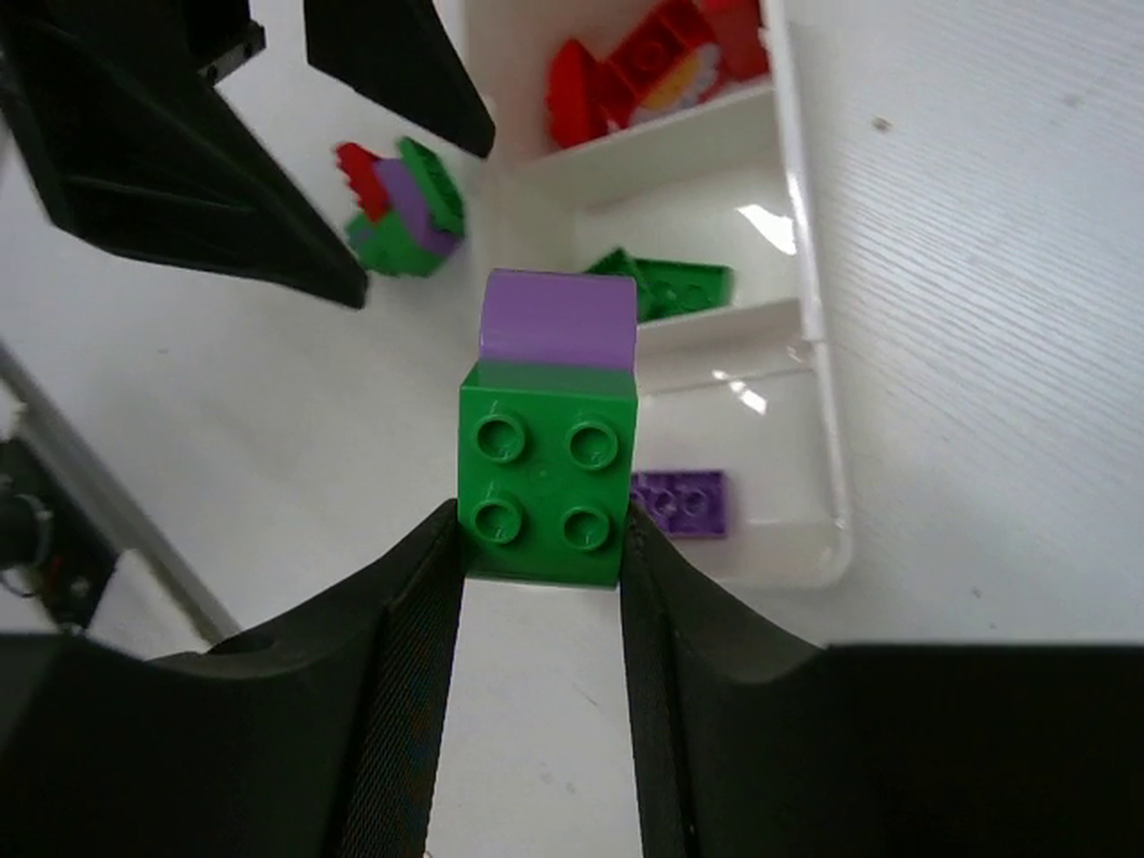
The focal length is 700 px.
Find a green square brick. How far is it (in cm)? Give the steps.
Position in the image: (546, 438)
Endpoints: (537, 582), (550, 366)
Size in the image = sqrt((550 - 537)**2 + (582 - 366)**2) = 216 px
Real size ~ 4.2 cm
Distance = focal length * real size / size in the image = 700 * 4.2 / 216 = 13.6 cm
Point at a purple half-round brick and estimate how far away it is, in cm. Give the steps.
Position in the image: (574, 320)
Endpoints: (483, 313), (635, 325)
Size in the image = sqrt((635 - 483)**2 + (325 - 313)**2) = 152 px
Real size ~ 3.1 cm
Distance = focal length * real size / size in the image = 700 * 3.1 / 152 = 14.3 cm
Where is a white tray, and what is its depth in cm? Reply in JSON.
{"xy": [698, 186], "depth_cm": 35.6}
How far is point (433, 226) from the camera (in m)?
0.406
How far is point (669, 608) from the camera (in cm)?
9.0
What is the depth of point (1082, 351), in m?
0.289
